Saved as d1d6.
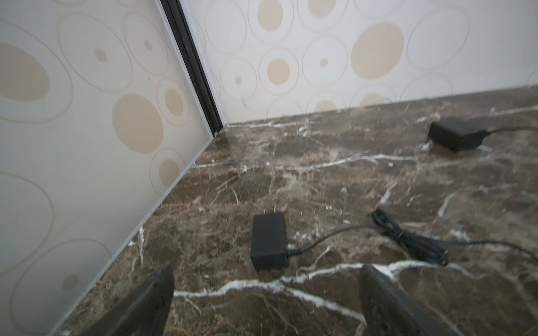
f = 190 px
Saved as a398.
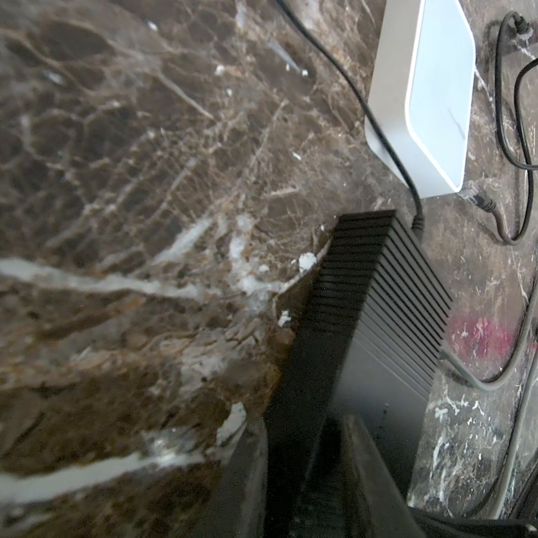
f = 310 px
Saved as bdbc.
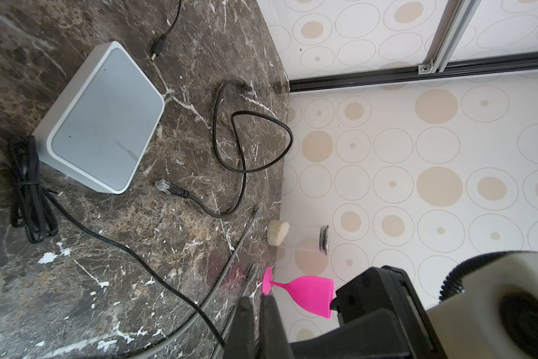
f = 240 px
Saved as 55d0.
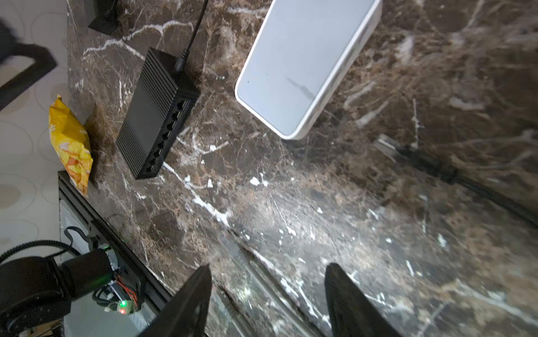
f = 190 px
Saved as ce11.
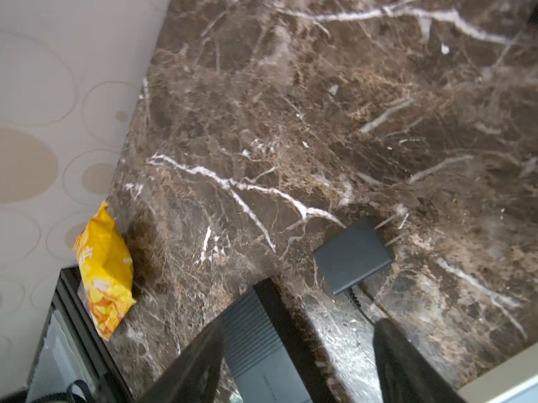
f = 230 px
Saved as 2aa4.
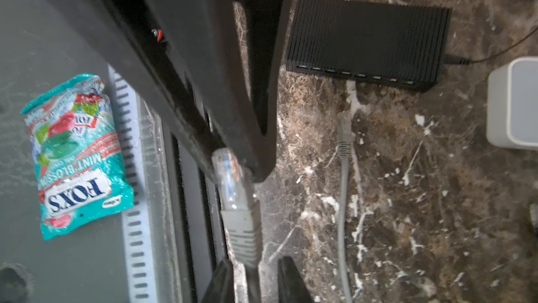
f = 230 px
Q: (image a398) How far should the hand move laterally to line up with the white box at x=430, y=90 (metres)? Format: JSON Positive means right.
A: {"right_m": 0.064}
